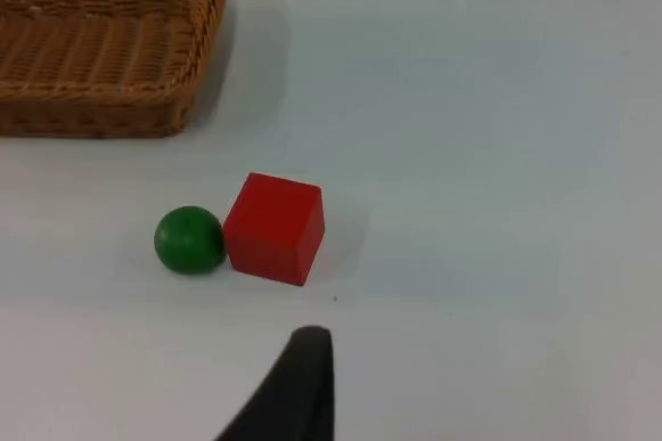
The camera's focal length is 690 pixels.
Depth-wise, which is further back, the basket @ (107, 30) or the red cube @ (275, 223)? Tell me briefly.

The basket is further away.

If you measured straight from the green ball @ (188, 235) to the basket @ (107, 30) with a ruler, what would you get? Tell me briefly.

My estimate is 0.270 m.

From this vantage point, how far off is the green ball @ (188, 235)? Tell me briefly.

Somewhere near 0.433 m.

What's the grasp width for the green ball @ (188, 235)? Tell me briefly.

It measures about 0.042 m.

